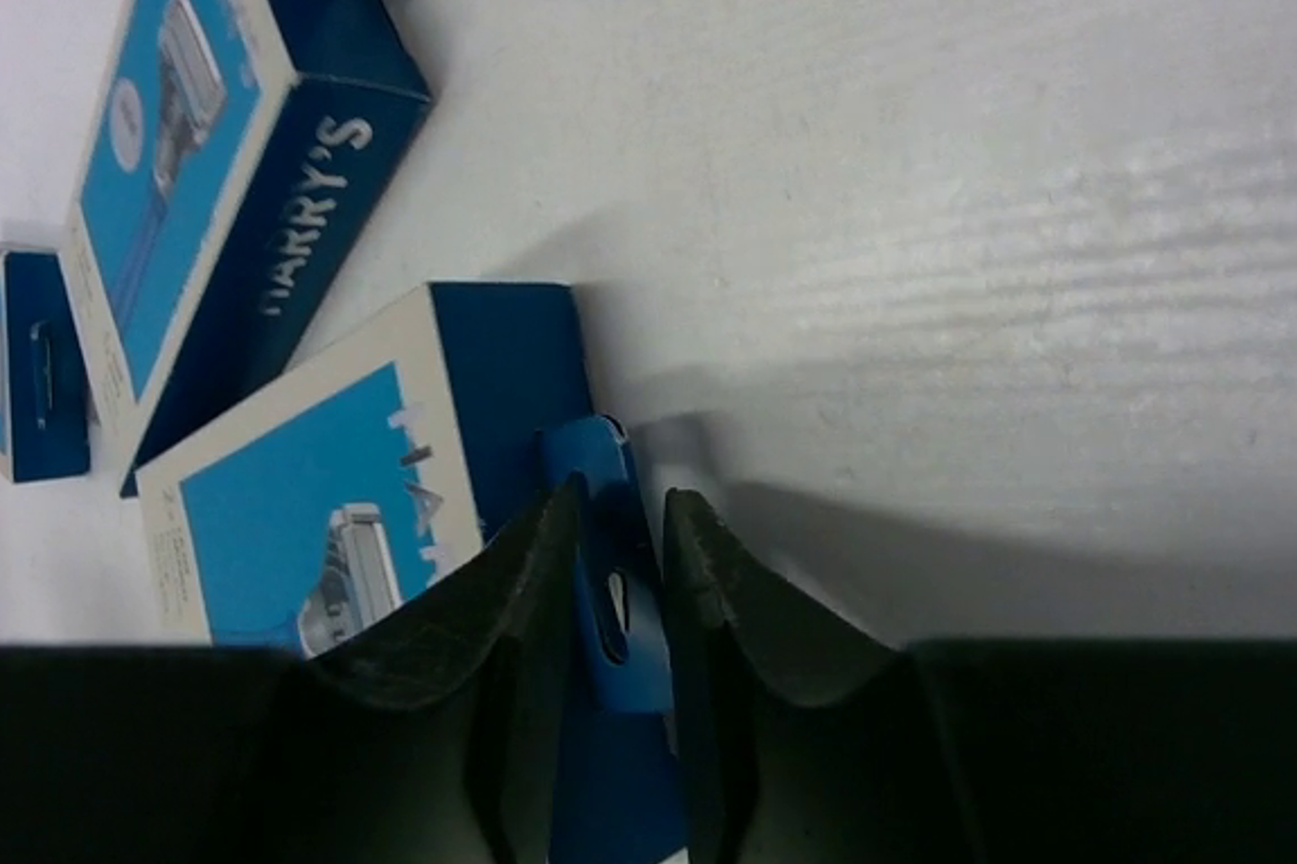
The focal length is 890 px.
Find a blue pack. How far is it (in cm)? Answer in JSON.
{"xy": [10, 344], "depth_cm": 42.3}
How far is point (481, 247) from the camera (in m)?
0.20
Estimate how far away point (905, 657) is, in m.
0.03
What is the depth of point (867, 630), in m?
0.14
